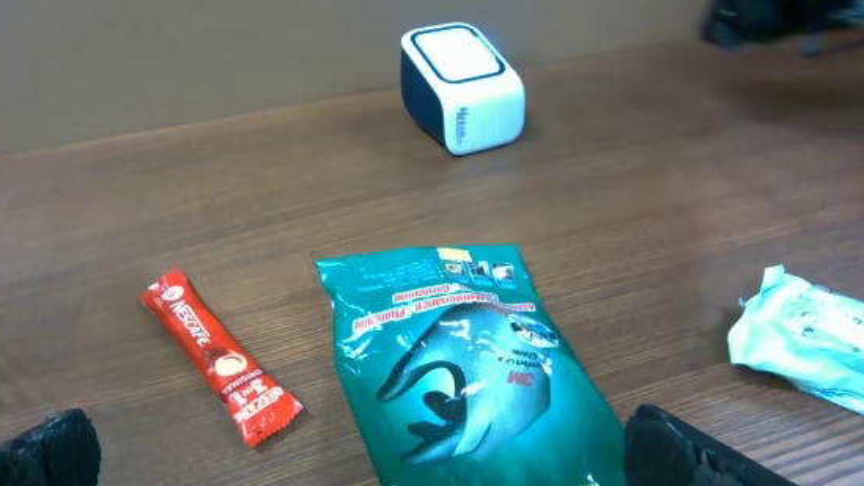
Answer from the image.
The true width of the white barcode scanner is 5 inches.
